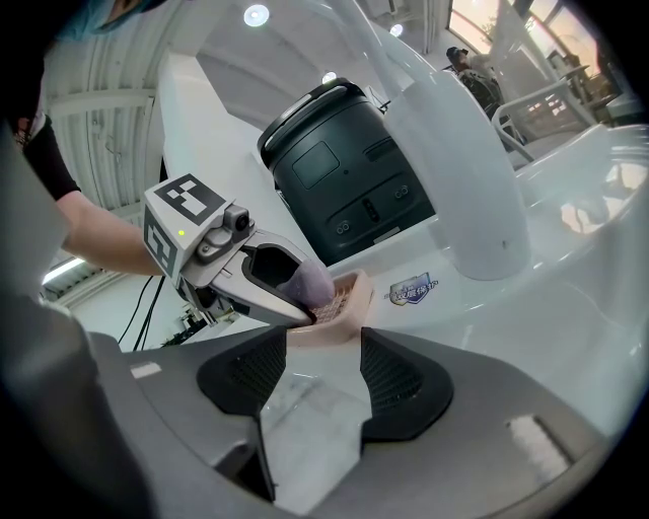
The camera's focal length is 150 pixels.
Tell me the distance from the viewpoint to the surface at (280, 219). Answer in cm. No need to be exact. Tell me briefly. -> Along the camera's viewing axis, the surface at (280, 219) is 50 cm out.
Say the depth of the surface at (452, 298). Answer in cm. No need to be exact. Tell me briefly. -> Measured from the camera, the surface at (452, 298) is 8 cm away.
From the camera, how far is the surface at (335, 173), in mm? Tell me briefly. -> The distance between the lens and the surface at (335, 173) is 501 mm.
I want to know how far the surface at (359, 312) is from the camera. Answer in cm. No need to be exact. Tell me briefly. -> Along the camera's viewing axis, the surface at (359, 312) is 12 cm out.
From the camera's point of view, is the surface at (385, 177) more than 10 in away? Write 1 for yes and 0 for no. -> 1
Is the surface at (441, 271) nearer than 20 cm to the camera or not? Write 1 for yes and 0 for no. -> 1
